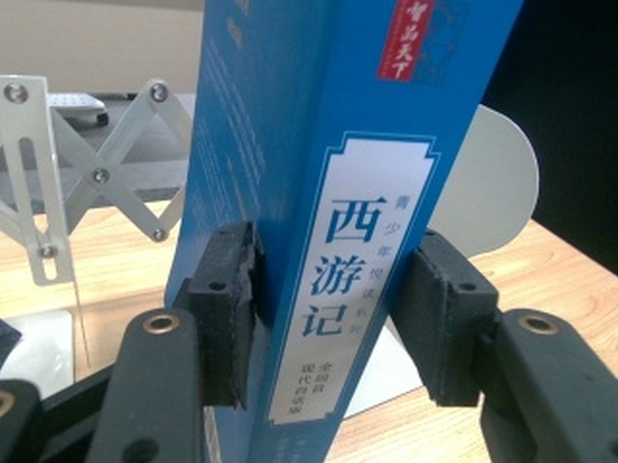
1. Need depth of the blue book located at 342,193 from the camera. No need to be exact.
7 centimetres
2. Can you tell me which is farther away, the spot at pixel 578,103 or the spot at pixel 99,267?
the spot at pixel 578,103
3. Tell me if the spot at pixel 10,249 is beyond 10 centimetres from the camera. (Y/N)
Y
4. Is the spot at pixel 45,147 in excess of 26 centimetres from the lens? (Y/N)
N
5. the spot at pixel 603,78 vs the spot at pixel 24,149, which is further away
the spot at pixel 603,78
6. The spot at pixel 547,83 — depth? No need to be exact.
112 centimetres
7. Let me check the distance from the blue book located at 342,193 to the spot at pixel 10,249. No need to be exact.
33 centimetres
